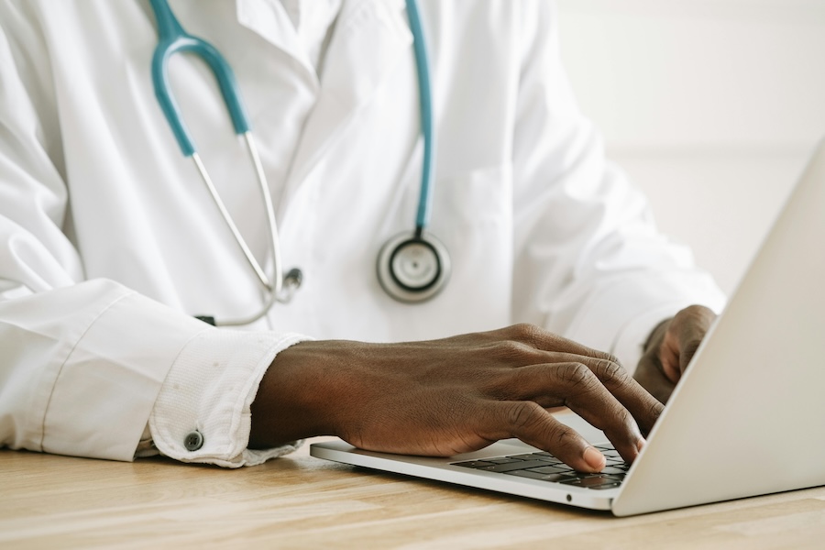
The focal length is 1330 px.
Q1. Please report the distance between the lens and the stethoscope chest piece @ x=413, y=267.
A1. approximately 88.5 centimetres

Q2. Taking 30 centimetres as the threshold, is the laptop keyboard @ x=555, y=468 beyond it from the camera? Write 1 for yes and 0 for no.
A2. 1

Q3. Tell me the distance from the viewpoint to the white shirt cuff @ x=216, y=398.
A3. approximately 57.6 centimetres

Q4. Any idea how far the laptop keyboard @ x=555, y=468 is from the white shirt cuff @ x=216, y=398?
A4. approximately 15.3 centimetres

Q5. What distance is the spot at pixel x=312, y=302 from the camera at?
A5. approximately 85.5 centimetres

Q6. Please estimate how far the stethoscope chest piece @ x=413, y=267 lies from the spot at pixel x=28, y=9.
A6. approximately 29.1 centimetres

